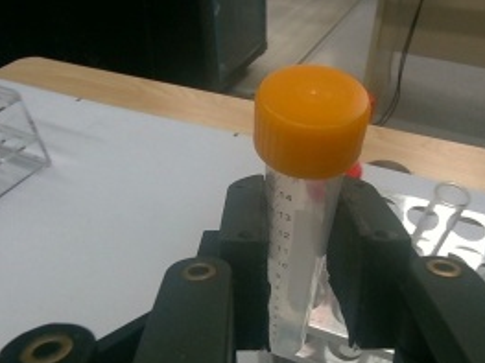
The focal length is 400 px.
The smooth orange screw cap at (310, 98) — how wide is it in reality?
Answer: 1.9 centimetres
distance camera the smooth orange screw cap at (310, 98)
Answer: 7.0 centimetres
